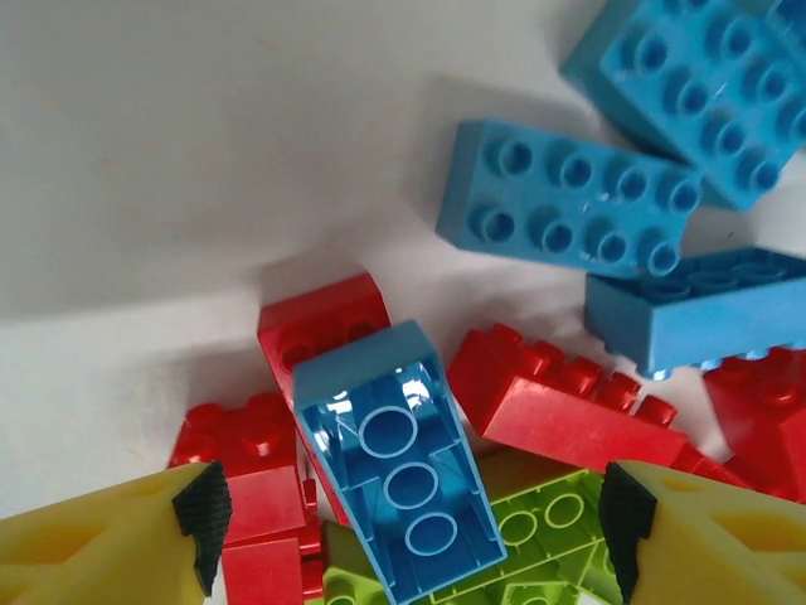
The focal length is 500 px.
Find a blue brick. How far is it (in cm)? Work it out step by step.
Location: (403, 485)
Edges: (332, 493), (466, 437)
Apparent span = √((466 − 332)² + (493 − 437)²) = 145 px
Real span ≈ 3.2 cm
Distance = focal length × real span ÷ apparent span = 500 × 3.2 ÷ 145 = 11.0 cm
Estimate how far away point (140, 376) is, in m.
0.133
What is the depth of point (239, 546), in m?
0.122
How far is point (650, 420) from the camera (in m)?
0.139
